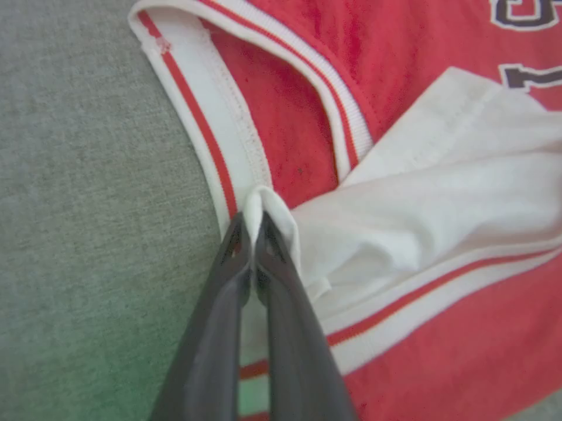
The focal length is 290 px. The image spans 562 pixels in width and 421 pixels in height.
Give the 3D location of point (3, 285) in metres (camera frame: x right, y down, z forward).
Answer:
(-0.090, 0.025, 0.081)

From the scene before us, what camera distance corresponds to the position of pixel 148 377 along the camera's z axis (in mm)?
88

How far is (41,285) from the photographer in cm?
8.4

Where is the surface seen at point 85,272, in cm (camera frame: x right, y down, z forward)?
(-6.5, 2.1, 8.7)

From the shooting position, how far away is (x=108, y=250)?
0.290 ft

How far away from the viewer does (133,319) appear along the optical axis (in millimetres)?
89

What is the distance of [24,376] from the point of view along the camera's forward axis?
0.267 feet

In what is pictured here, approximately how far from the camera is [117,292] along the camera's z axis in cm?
8.9

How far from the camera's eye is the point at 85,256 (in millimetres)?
87

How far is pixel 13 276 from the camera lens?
8.1 cm

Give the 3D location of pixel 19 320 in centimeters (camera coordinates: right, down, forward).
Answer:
(-8.5, 3.6, 8.2)

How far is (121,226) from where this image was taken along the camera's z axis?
8.8 cm

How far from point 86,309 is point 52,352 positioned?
17 millimetres
